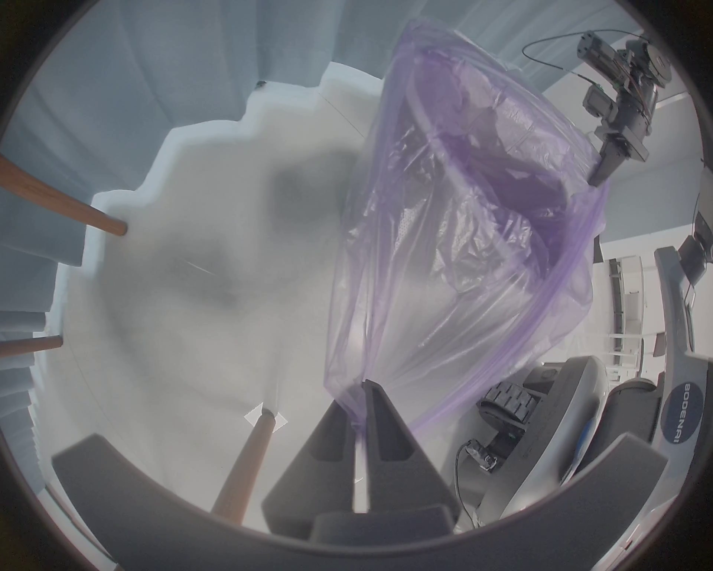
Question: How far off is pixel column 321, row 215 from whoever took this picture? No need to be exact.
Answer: 30 cm

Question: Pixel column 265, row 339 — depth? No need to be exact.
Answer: 26 cm

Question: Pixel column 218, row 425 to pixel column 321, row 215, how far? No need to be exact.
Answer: 39 cm

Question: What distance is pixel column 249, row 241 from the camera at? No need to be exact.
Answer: 27 cm

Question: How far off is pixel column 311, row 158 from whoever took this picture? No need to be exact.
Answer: 31 cm

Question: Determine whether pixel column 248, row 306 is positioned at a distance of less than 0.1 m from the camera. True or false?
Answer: False

